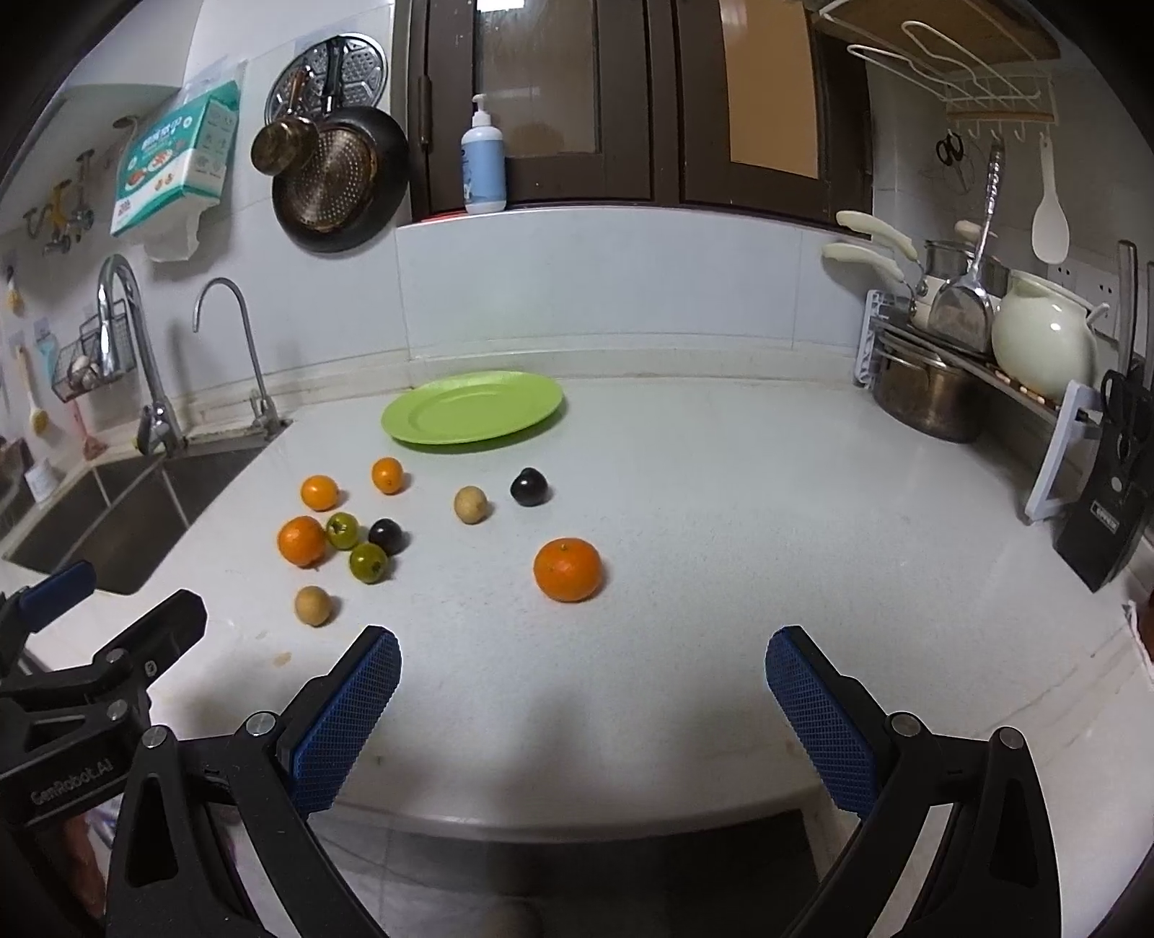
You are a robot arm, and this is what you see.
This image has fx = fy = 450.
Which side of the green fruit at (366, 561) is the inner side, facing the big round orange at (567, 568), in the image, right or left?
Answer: right
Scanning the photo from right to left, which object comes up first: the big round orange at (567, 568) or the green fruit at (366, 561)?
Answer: the big round orange
